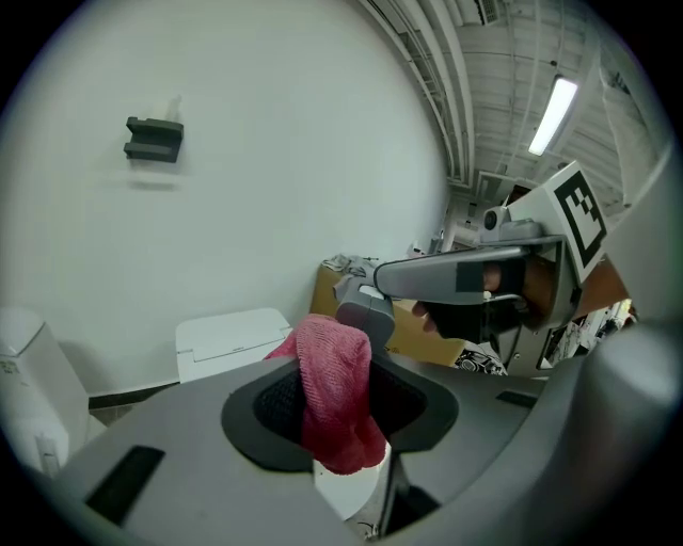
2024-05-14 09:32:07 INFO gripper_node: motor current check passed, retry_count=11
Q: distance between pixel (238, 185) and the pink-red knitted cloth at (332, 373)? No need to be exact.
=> The Euclidean distance from pixel (238, 185) to the pink-red knitted cloth at (332, 373) measures 0.65 m.
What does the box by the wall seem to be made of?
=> Brown cardboard
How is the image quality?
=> It is a fisheye view with dark corners, a bit soft overall and blurry at the near right edge.
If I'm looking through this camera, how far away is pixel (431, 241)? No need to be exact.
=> The range from the camera to pixel (431, 241) is 3.01 m.
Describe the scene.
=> A grey gripper holds a pink-red cloth in front of a plain pale wall, with a white lidded object and a white bin-like object below. A dark holder is mounted on the wall, and a cardboard box with fabric on it stands further back. On the right, a hand is near another grey device bearing a black-and-white marker, under a ceiling with exposed pipes.
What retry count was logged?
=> The logged retry count was 11.
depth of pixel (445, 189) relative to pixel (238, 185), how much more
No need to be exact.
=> Pixel (445, 189) is more remote from the camera than pixel (238, 185) by 2.17 m.
